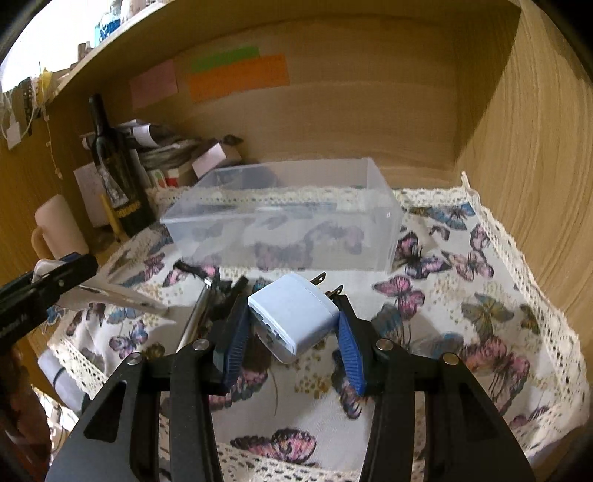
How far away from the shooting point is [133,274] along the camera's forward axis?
0.268 metres

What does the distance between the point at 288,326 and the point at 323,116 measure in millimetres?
382

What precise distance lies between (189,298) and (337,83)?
1.308 feet

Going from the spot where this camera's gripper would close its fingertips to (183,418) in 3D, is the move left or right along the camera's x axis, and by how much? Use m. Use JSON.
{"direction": "left", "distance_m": 0.028}

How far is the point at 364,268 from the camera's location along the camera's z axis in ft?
0.769

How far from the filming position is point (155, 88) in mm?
353

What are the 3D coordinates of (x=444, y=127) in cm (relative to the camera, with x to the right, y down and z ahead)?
(28.5, -21.9, 31.0)

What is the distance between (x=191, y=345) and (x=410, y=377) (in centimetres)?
7.5

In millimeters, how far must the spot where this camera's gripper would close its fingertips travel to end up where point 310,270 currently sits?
120

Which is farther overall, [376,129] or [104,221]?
[104,221]

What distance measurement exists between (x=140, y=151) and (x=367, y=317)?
455 millimetres

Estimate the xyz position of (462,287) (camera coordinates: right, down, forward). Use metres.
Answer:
(0.184, 0.045, 0.192)

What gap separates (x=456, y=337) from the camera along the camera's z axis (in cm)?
14.5

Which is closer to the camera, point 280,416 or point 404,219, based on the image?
point 280,416

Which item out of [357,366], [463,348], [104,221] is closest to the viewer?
[357,366]

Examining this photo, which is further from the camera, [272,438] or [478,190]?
[478,190]

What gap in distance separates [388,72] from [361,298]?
369 millimetres

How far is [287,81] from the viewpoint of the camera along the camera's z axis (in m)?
0.331

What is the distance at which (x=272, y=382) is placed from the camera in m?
0.151

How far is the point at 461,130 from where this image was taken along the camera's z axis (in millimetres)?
287

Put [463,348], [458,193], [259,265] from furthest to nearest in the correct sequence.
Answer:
[458,193] → [259,265] → [463,348]

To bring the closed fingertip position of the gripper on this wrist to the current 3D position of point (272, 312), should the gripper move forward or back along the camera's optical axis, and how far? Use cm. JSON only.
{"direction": "back", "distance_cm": 3.1}

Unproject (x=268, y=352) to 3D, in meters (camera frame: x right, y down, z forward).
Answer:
(-0.018, 0.088, 0.174)

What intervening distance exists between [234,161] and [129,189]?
20.9 cm

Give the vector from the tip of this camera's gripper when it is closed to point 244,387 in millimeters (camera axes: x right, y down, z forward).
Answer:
(-36, 72, 20)

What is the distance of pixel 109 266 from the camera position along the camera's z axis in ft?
0.962

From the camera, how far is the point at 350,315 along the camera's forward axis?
0.309 ft
